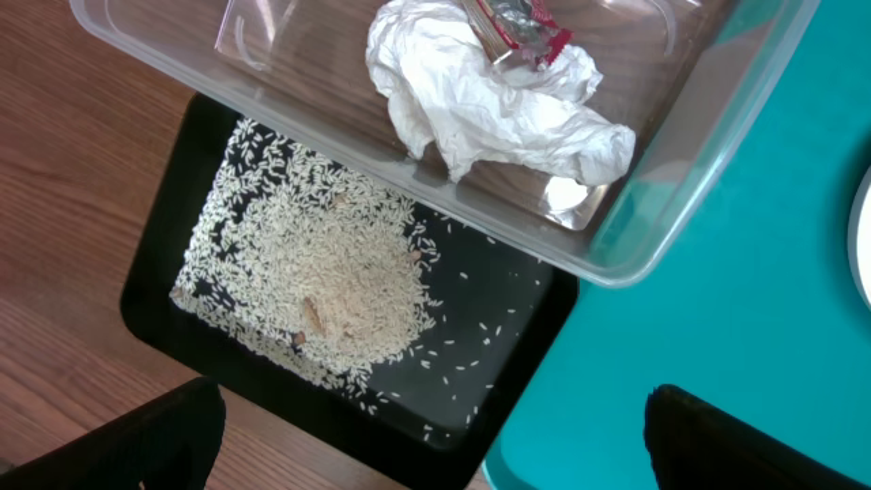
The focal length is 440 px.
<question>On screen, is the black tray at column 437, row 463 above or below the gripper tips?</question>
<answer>below</answer>
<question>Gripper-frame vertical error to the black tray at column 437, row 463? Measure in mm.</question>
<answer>211 millimeters down</answer>
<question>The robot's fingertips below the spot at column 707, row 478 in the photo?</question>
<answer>no</answer>
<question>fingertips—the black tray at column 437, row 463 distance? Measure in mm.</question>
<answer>258 millimeters</answer>
